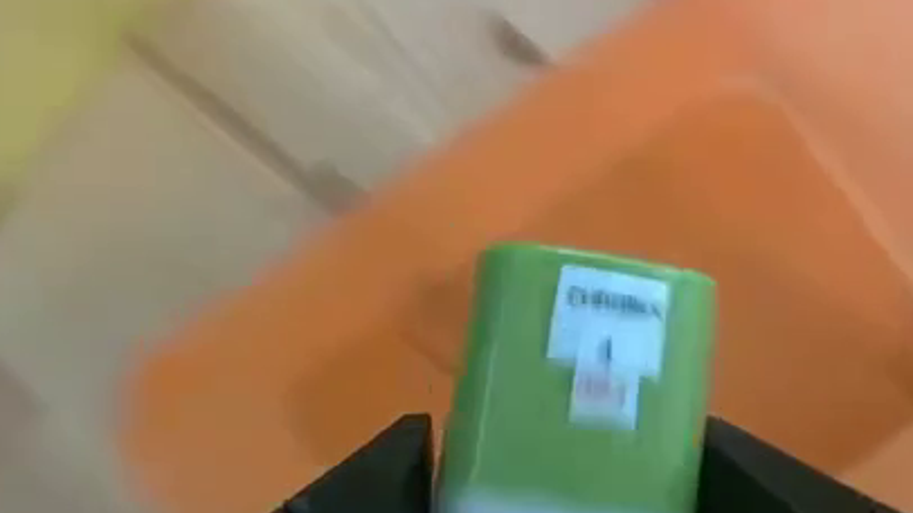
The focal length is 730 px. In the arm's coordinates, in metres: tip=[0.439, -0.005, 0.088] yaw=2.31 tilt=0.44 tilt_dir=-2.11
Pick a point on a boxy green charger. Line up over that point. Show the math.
Boxy green charger: pixel (576, 412)
Going straight down, the gripper lands at: (572, 455)
Gap right in the picture ≈ 0.001 m
Gap up in the picture ≈ 0.007 m
Picture right, in the arm's axes = (cos(yaw), sin(yaw)) = (cos(2.31), sin(2.31)) = (-0.674, 0.739)
Picture up, in the arm's axes = (-sin(yaw), cos(yaw)) = (-0.739, -0.674)
Move = gap right × picture right + gap up × picture up = 0.001 × (-0.674, 0.739) + 0.007 × (-0.739, -0.674) = (-0.006, -0.004) m
New position = tip + move = (0.439, -0.005) + (-0.006, -0.004) = (0.433, -0.009) m
Length of the move = √((-0.006)² + (-0.004)²) = 0.007 m
Already lined up (within 0.02 m)? 0.007 < 0.02, so yes
